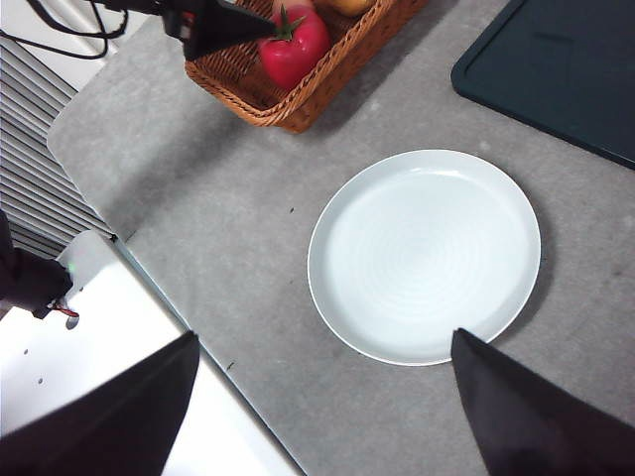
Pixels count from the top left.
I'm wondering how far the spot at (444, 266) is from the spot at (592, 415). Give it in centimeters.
about 28.2 cm
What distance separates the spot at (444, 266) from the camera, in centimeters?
about 35.7 cm
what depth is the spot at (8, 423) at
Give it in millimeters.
about 474 mm
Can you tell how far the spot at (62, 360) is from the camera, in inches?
about 18.9 in
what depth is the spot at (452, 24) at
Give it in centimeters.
about 46.2 cm
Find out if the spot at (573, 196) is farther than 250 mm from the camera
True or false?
true
